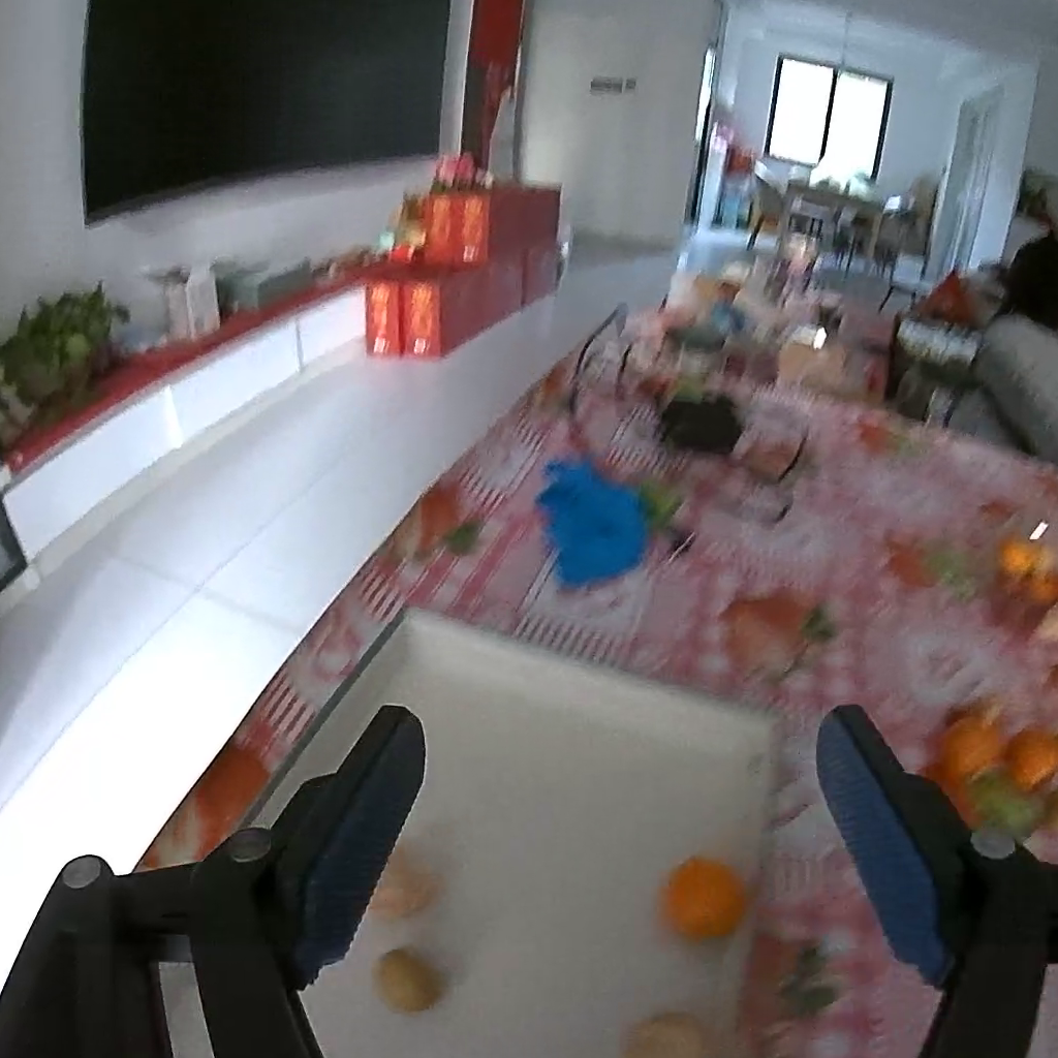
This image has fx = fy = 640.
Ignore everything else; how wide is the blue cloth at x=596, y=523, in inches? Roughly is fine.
3 in
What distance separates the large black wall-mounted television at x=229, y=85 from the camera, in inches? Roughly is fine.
48 in
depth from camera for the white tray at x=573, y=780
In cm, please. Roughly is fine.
29 cm
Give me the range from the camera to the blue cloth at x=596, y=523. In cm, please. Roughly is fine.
46 cm
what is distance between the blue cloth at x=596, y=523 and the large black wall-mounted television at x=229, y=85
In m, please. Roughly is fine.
1.93 m
